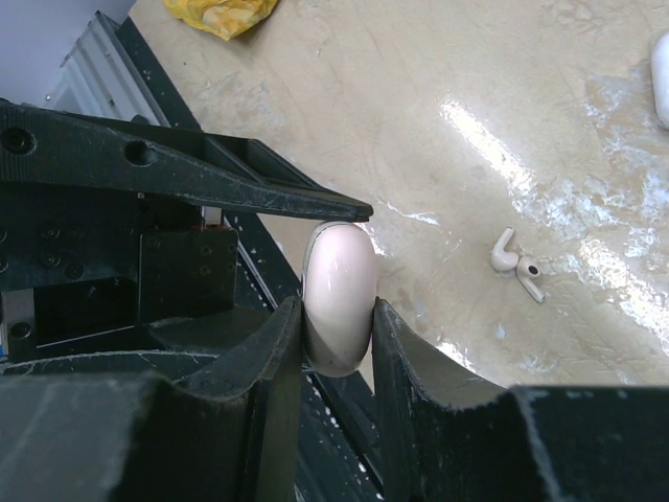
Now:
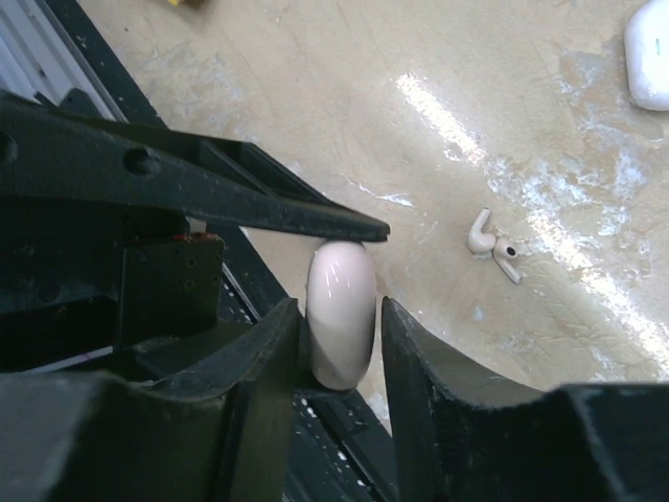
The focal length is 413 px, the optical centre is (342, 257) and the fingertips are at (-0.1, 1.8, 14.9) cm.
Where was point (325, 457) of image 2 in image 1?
[346, 468]
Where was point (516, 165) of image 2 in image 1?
[541, 186]
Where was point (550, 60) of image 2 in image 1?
[576, 84]
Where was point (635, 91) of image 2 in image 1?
[661, 113]
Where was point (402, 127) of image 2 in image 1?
[430, 149]
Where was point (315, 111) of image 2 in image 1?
[348, 134]
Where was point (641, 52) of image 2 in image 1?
[666, 75]
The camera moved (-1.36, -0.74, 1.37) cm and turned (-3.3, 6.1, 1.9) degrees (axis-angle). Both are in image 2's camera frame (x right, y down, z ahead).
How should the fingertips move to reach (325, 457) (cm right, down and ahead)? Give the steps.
Same point in image 1: (346, 468)
Lens distortion: small
With the camera's turn undone = (346, 468) rotated by (3.3, -6.1, -1.9) degrees = (309, 440)
Parallax in y = 440 - 457 = -17 px
Pixels from centre = 440 - 257 = 183 px
Depth = (focal length * move down - pixels from centre * move ahead) / parallax = (413 * (-0.74) - 183 * 1.37) / (-17) = (-305.62 - 250.71) / (-17) = -556.33 / (-17) = 32.7 cm
Right of the camera = (x - centre x) * depth / focal length = (325 - 342) * 32.7 / 413 = -1.3 cm
Down from the camera = (y - centre y) * depth / focal length = (457 - 257) * 32.7 / 413 = 15.8 cm
From the fingertips = (right, down, depth) - fingertips = (-1.3, 15.8, 32.7) - (-0.1, 1.8, 14.9) = (-1.2, 14.0, 17.8) cm
Would closing now pinch that exact spot? no
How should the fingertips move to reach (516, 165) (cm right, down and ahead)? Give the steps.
Same point in image 1: (541, 186)
Lens distortion: small
With the camera's turn undone = (541, 186) rotated by (3.3, -6.1, -1.9) degrees = (489, 159)
Parallax in x = 489 - 516 = -27 px
Pixels from centre = 489 - 342 = 147 px
Depth = (focal length * move right - pixels from centre * move ahead) / parallax = (413 * (-1.36) - 147 * 1.37) / (-27) = (-561.68 - 201.39) / (-27) = -763.07 / (-27) = 28.3 cm
Right of the camera = (x - centre x) * depth / focal length = (516 - 342) * 28.3 / 413 = 11.9 cm
Down from the camera = (y - centre y) * depth / focal length = (165 - 257) * 28.3 / 413 = -6.3 cm
From the fingertips = (right, down, depth) - fingertips = (11.9, -6.3, 28.3) - (-0.1, 1.8, 14.9) = (12.0, -8.1, 13.4) cm
Would closing now pinch that exact spot? no
